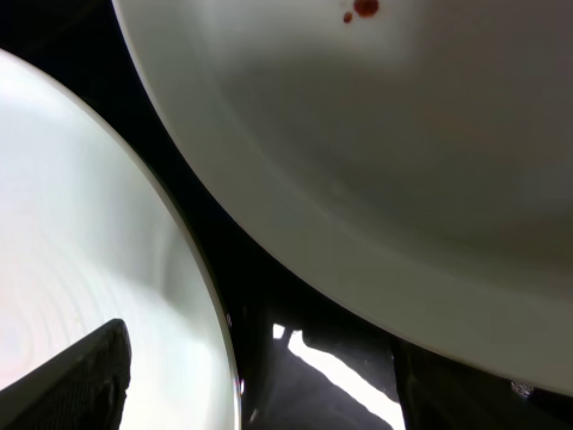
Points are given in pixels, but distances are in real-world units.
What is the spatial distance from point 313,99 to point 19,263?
0.109 metres

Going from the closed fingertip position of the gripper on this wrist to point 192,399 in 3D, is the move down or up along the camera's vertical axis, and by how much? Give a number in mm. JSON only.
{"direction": "down", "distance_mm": 24}

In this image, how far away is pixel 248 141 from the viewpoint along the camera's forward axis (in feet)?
0.288

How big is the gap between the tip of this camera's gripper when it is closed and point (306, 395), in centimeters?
2.9

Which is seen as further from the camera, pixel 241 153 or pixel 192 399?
pixel 192 399

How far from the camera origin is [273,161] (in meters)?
0.089

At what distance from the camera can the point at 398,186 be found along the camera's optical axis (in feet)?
0.309

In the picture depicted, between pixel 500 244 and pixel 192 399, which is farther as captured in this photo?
pixel 192 399

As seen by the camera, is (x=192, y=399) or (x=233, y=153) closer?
(x=233, y=153)

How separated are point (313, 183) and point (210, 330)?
5.3 centimetres

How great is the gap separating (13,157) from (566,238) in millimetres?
151

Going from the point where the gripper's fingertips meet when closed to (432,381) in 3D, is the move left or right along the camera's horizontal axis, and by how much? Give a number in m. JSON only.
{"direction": "right", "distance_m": 0.036}

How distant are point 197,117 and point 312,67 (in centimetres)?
3.0

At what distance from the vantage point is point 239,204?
80mm

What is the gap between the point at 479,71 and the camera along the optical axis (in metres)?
0.087

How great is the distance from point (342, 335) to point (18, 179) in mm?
109

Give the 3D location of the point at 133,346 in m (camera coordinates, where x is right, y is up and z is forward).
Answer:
(-0.049, -0.042, 0.120)

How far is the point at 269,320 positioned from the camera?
0.110 m

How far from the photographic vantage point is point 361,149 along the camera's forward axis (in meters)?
0.094

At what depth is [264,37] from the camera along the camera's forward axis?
9.0cm

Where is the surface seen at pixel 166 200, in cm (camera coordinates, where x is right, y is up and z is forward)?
(-3.3, 0.4, 10.6)

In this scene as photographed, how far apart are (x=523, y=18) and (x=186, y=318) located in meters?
0.110

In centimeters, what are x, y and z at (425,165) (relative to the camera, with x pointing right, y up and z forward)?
(3.2, 1.2, 9.3)

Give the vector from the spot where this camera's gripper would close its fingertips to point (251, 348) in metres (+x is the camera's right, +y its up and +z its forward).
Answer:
(-0.003, -0.005, 0.019)

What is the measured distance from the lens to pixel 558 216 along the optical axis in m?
0.090
